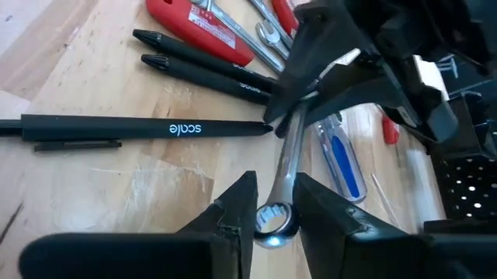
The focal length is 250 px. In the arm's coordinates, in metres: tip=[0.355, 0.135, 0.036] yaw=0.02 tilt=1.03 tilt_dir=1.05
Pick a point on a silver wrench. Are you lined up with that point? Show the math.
Silver wrench: at (289, 166)
Going straight down, the gripper lands at: (276, 182)
Error right in the picture ≈ 0.012 m
Error up in the picture ≈ 0.011 m
Picture right, in the arm's axes = (cos(yaw), sin(yaw)) = (cos(0.02), sin(0.02)) = (1.000, 0.020)
Picture up, in the arm's axes = (-sin(yaw), cos(yaw)) = (-0.020, 1.000)
Move = error right × picture right + error up × picture up = 0.012 × (1.000, 0.020) + 0.011 × (-0.020, 1.000) = (0.012, 0.011) m
Goal = tip + move = (0.355, 0.135) + (0.012, 0.011) = (0.367, 0.146) m
Length of the move = √(0.012² + 0.011²) = 0.016 m
Lined up (within 0.02 m)? 0.016 < 0.02, so yes
